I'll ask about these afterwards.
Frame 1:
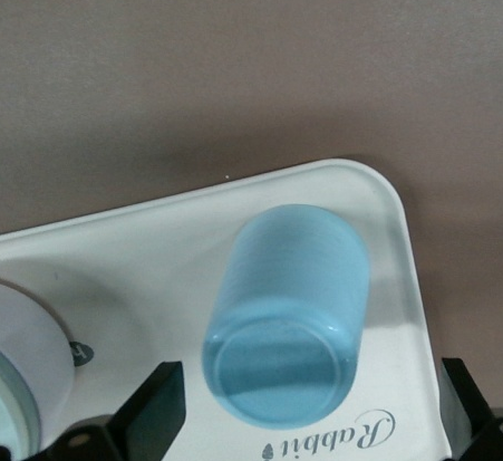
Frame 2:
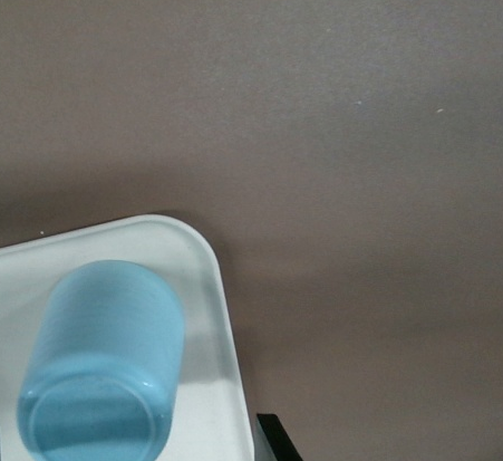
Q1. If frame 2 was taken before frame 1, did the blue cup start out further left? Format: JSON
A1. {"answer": "yes"}

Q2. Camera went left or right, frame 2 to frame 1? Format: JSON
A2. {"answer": "left"}

